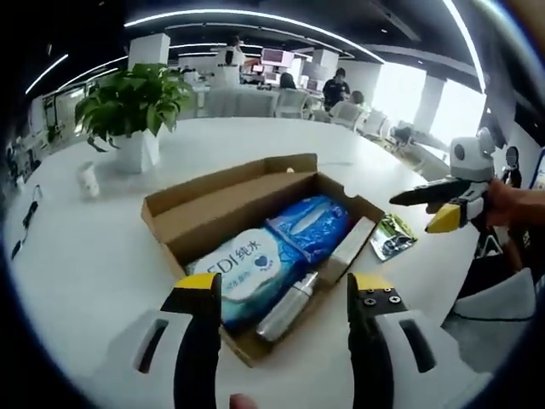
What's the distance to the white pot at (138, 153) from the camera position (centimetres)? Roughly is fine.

36 centimetres

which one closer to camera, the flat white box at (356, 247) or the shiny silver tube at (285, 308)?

the shiny silver tube

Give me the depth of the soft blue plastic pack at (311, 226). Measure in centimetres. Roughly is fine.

27 centimetres

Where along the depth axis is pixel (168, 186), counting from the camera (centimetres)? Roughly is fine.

37 centimetres

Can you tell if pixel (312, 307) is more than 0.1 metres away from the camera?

yes

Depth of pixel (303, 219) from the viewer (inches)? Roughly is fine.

11 inches

